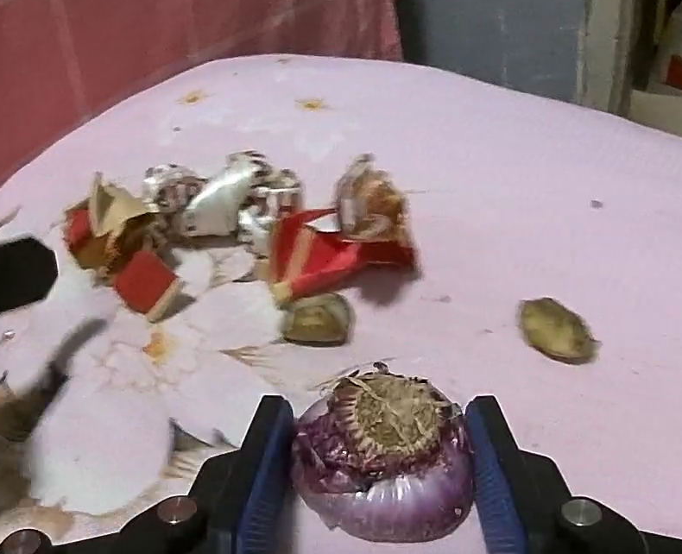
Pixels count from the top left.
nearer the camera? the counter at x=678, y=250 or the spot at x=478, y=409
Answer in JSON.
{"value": "spot at x=478, y=409"}

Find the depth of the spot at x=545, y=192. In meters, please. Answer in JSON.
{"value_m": 0.183}

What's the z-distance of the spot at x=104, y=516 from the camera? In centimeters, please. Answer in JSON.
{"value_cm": 10.7}

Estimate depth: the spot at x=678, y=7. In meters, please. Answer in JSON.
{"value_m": 1.068}

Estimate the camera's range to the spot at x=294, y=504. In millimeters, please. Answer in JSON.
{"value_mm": 107}

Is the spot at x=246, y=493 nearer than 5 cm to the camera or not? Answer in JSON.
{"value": false}

